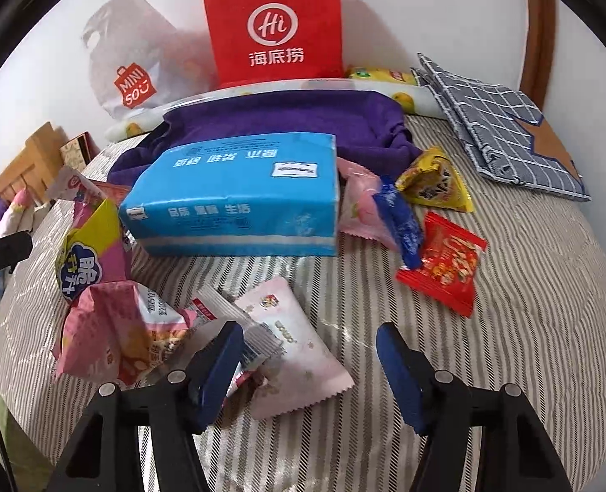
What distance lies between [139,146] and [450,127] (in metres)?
0.464

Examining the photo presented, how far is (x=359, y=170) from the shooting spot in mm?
183

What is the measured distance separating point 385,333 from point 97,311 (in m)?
0.128

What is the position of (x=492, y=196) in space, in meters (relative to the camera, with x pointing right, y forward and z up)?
(0.203, 0.217, 0.057)

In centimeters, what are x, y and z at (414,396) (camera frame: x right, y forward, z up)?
(3.4, 6.3, -4.6)

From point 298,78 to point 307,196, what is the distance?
1.173ft

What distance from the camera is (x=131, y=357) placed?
0.094 metres

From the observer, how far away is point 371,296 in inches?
6.02

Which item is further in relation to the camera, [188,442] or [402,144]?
[402,144]

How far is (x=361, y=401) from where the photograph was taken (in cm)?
11.2

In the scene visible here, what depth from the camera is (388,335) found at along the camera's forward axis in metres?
0.095

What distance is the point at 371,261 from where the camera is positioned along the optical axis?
171mm

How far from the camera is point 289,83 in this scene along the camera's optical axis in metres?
0.346

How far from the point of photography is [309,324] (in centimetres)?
13.4

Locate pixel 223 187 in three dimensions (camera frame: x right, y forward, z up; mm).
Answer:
(-47, 144, 35)

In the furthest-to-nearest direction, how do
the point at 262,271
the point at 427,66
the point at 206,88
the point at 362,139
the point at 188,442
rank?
the point at 206,88 > the point at 427,66 > the point at 362,139 > the point at 262,271 > the point at 188,442

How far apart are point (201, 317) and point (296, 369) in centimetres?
6.0

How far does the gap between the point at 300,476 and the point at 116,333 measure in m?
0.113

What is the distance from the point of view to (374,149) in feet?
0.662

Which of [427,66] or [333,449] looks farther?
[427,66]

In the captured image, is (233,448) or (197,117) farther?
(197,117)

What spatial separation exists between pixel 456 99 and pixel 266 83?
28.9 cm

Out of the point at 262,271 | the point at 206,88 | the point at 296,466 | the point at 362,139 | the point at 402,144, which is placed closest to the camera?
the point at 296,466
